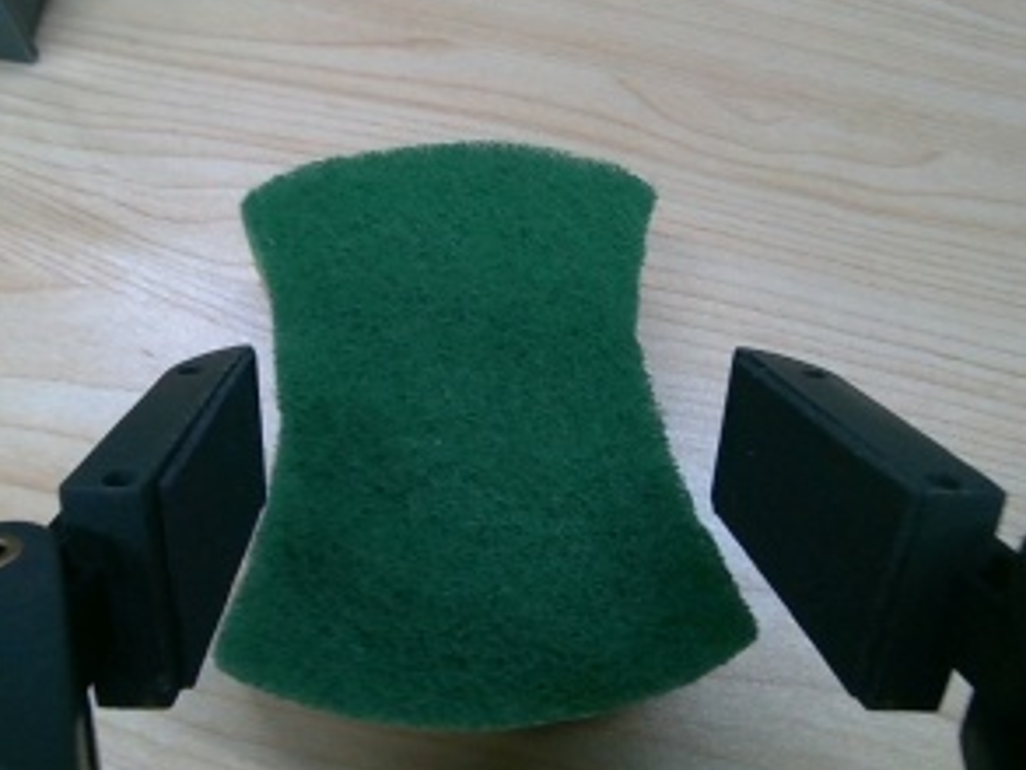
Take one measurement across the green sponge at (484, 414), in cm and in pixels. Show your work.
Real size ≈ 9.9 cm
Endpoints: (484, 145), (484, 729)
Size in pixels = 729 - 145 = 584 px
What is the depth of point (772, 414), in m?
0.090
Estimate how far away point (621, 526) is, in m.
0.111
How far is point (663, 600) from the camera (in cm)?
10.8
